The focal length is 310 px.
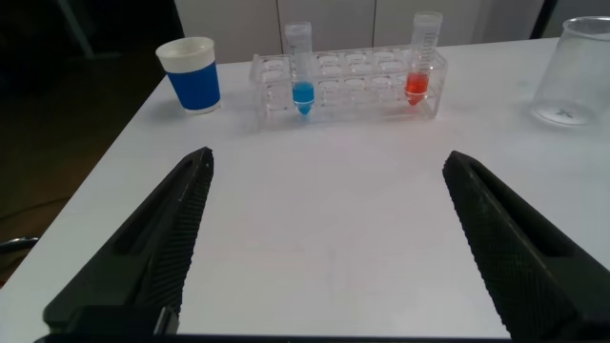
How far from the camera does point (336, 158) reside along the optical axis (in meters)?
0.359

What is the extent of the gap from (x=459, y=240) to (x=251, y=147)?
251 mm

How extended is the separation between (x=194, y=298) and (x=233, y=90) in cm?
35.6

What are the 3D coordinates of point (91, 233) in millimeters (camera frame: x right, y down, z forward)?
(-205, 63, 301)

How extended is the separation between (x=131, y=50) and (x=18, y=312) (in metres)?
3.269

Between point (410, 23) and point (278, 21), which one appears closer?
point (410, 23)

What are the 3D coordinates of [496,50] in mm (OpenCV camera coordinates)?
(356, -218, 553)

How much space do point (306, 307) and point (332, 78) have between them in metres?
0.272

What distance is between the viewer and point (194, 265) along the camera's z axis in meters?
0.264

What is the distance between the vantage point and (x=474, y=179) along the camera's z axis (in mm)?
98

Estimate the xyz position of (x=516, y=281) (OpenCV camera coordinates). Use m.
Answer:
(0.055, 0.028, 0.078)

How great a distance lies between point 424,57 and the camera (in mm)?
369

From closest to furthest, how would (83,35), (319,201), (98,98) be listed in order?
(319,201), (98,98), (83,35)

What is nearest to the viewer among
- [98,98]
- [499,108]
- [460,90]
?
[499,108]

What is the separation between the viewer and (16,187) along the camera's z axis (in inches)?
61.76

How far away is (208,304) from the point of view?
0.778ft

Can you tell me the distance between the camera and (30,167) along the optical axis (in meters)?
1.685

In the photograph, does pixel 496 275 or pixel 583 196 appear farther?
pixel 583 196

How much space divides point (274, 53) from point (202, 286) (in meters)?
1.265

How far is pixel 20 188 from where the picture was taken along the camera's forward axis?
1.559 meters

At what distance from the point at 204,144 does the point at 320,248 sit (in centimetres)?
22.1

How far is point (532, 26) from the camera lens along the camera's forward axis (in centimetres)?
115.1
